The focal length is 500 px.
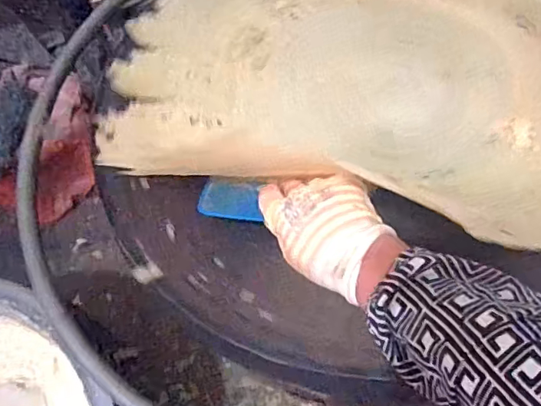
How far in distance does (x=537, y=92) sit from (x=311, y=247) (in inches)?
13.87

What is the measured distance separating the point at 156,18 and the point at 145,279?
34.3 centimetres

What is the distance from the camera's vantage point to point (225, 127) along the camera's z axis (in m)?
0.567

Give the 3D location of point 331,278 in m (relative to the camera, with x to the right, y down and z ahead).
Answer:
(0.049, 0.059, 0.387)

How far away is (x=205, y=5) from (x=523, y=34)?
1.309 feet

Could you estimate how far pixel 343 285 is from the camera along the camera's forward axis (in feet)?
1.251

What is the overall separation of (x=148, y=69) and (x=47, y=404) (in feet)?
1.482

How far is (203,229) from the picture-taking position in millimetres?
506

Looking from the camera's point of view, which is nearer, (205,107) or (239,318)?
(239,318)

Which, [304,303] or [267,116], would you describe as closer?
[304,303]

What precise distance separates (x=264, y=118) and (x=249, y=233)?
0.147 metres

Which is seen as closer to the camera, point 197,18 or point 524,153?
point 524,153

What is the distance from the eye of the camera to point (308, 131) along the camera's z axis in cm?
55.8

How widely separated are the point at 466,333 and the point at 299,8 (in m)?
0.500

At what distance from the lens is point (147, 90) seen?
0.605m

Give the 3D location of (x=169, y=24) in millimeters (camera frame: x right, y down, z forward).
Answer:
(-119, -217, 653)

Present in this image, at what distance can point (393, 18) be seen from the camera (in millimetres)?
634

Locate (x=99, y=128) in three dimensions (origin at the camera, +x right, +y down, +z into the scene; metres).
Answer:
(-0.178, -0.078, 0.576)

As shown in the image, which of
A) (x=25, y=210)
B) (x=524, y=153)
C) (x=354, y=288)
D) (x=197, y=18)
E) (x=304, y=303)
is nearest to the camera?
(x=354, y=288)

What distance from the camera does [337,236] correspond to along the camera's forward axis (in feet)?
1.290

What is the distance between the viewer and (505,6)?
24.63 inches

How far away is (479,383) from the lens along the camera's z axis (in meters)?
0.277

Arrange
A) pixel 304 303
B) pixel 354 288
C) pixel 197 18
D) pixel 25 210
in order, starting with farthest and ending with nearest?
1. pixel 197 18
2. pixel 25 210
3. pixel 304 303
4. pixel 354 288
